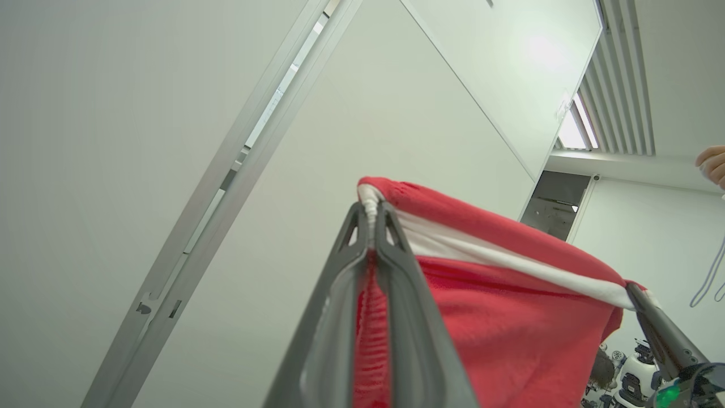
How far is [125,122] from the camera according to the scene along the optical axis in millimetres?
393

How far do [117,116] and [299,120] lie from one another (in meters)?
0.276

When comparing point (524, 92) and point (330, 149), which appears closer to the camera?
point (330, 149)

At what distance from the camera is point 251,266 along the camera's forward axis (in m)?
0.530

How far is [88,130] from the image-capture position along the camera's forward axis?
1.218ft

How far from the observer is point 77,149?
36.9cm

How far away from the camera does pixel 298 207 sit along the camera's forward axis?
56.0cm

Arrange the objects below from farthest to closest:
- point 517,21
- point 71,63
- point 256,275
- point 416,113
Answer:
point 517,21
point 416,113
point 256,275
point 71,63

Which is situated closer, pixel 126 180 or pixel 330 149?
pixel 126 180

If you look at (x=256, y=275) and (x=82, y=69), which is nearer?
(x=82, y=69)

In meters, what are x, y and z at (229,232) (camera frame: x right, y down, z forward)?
(-0.242, 0.069, 0.501)

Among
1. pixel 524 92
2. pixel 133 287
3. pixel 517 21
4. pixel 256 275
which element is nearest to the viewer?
pixel 133 287

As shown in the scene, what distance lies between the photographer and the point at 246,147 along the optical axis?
0.493 m

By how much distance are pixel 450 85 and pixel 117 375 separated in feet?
2.989

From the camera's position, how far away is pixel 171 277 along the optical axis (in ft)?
1.518

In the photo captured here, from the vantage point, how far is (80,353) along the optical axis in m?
0.410

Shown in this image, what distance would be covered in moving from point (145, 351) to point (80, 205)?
271 mm

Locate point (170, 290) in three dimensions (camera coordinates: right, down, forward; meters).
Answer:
(-0.331, 0.165, 0.466)

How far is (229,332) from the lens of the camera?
532 mm

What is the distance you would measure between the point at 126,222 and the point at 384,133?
0.503 m

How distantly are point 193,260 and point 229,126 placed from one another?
0.789ft

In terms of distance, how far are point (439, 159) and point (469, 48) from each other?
29.5 centimetres

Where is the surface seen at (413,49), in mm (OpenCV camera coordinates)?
(116, -334, 630)
